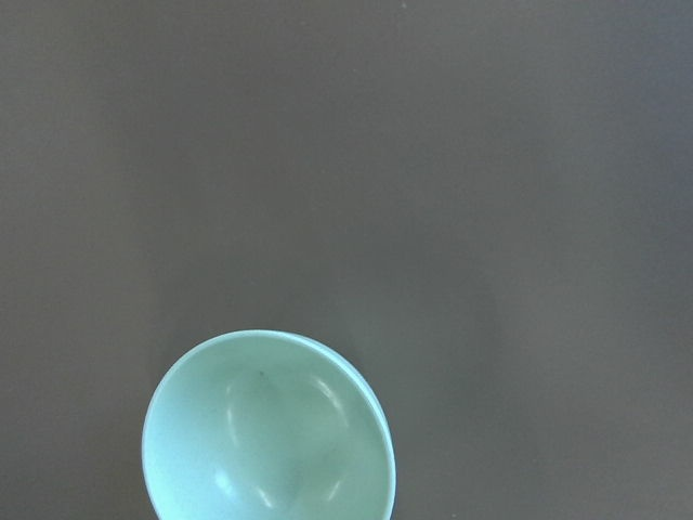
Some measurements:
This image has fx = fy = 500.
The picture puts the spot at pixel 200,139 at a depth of 300 millimeters.
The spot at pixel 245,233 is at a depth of 296 millimeters.
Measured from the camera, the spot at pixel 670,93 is 244 millimeters away.
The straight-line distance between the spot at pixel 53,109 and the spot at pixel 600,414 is 371 millimeters.
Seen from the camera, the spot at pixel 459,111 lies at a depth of 266 millimeters.
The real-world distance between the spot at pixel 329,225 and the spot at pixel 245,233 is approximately 52 millimeters.
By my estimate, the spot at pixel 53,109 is 322 millimeters from the camera.
